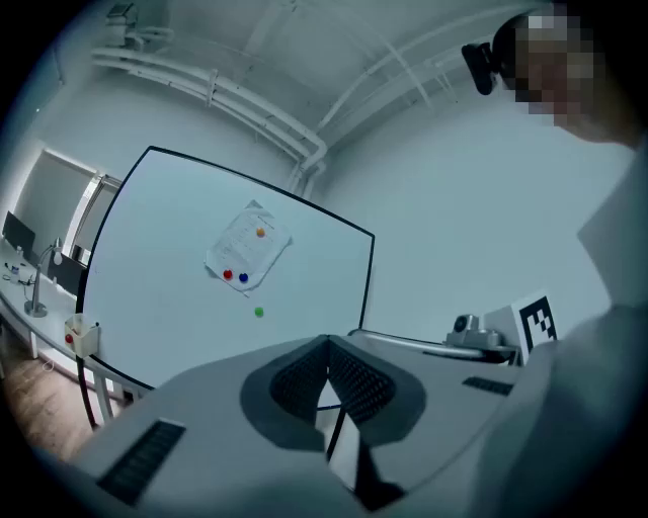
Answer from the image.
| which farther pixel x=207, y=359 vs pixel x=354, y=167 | Pixel x=354, y=167. |
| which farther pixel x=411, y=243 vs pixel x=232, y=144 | Pixel x=232, y=144. |
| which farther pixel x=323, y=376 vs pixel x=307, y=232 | Pixel x=307, y=232. |
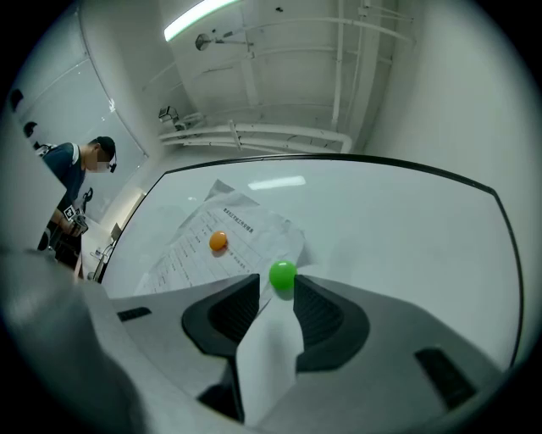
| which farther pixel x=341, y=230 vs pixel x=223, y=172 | Pixel x=223, y=172. |
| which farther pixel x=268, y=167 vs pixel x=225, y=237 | Pixel x=268, y=167. |
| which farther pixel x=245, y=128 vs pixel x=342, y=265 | Pixel x=245, y=128. |
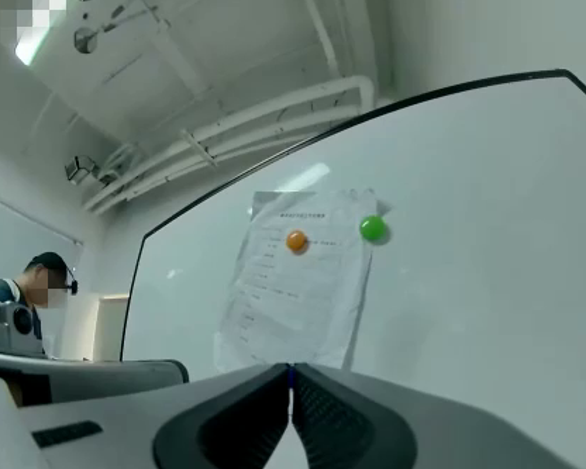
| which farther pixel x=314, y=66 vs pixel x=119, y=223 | Pixel x=119, y=223. |
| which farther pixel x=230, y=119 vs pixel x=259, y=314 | Pixel x=230, y=119. |
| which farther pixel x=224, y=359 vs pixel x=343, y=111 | Pixel x=343, y=111. |
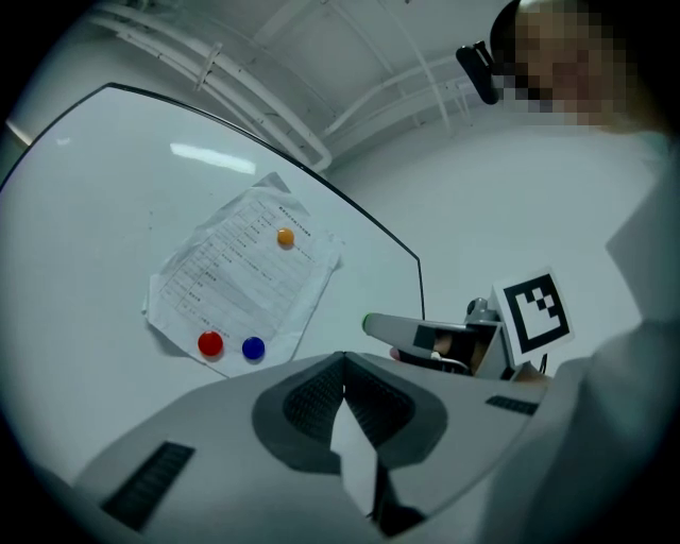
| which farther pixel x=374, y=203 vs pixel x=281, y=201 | Pixel x=374, y=203. |
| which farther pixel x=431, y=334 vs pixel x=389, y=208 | Pixel x=389, y=208. |
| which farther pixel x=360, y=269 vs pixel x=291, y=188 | Pixel x=360, y=269. |
